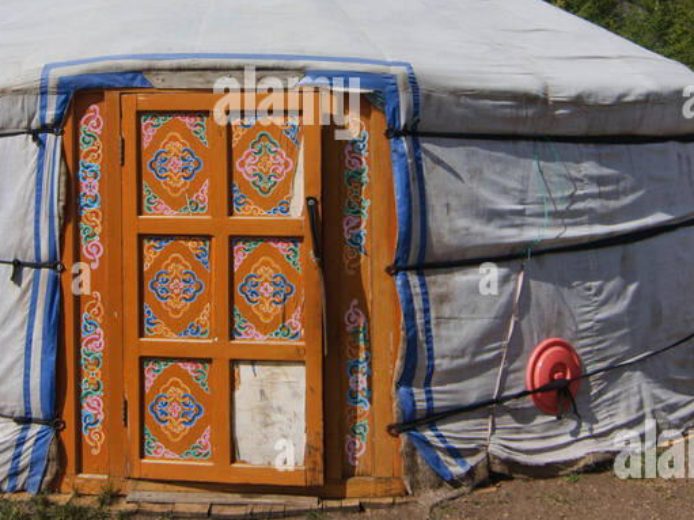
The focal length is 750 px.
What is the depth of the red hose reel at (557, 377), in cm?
344.1
